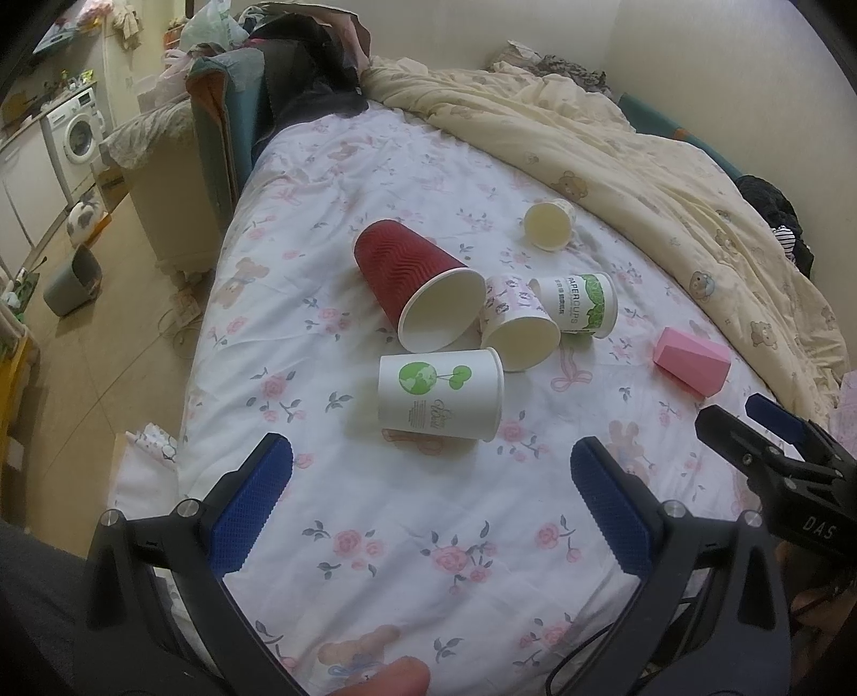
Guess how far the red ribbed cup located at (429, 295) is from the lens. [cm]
Roughly 24.6 centimeters.

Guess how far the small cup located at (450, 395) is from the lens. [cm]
Roughly 21.1 centimeters.

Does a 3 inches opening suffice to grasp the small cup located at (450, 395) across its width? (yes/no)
Yes.

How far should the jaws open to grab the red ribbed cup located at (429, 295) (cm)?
Roughly 7.3 centimeters.

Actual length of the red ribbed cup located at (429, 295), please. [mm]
Roughly 130 millimeters.

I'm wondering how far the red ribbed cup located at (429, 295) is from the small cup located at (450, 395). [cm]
Roughly 7.9 centimeters.

